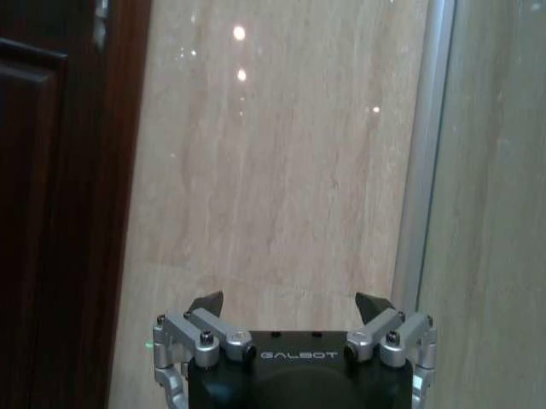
By my estimate, the surface at column 300, row 290 is fifty-four centimetres from the camera.
The distance from the camera to the surface at column 144, row 250 is fifty centimetres.
The direct distance between the surface at column 253, row 290 and the surface at column 78, row 43 works out to fifty-three centimetres.
Measured point to point, the surface at column 98, row 328 and the surface at column 300, row 290 are thirty-six centimetres apart.
How much farther the surface at column 78, row 43 is than the surface at column 98, row 328 from the camera: ten centimetres.
The camera depth at the surface at column 253, row 290 is fifty-three centimetres.
